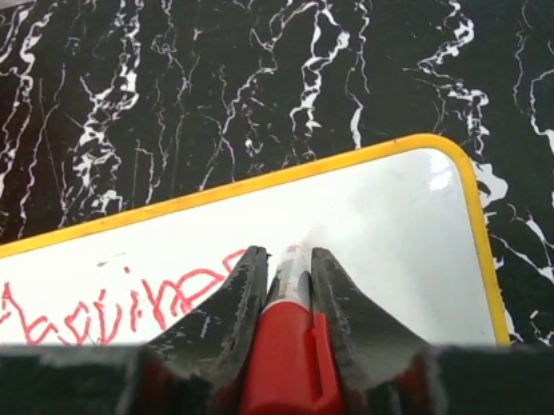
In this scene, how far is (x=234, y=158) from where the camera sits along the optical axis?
44.5 cm

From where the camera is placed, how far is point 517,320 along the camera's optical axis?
317 mm

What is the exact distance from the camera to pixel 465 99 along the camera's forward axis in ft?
1.318

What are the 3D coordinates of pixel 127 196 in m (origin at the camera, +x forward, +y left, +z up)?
(0.460, 0.130, 0.009)

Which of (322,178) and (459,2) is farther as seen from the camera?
(459,2)

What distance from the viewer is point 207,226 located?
0.767ft

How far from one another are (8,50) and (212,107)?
31.2cm

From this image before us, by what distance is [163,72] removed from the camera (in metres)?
0.523

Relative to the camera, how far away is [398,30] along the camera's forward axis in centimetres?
45.6

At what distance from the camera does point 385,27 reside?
462mm

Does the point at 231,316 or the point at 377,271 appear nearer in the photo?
the point at 231,316

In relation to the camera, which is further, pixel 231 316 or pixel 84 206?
pixel 84 206

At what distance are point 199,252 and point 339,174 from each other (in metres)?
0.072

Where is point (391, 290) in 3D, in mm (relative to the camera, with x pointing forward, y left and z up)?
(229, -50, -36)

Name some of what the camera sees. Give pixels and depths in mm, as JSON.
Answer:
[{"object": "red marker", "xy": [281, 406], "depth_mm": 68}]

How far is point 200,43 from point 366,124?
209 mm

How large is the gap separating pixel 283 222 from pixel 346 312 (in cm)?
13.5

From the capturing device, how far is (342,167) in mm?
221
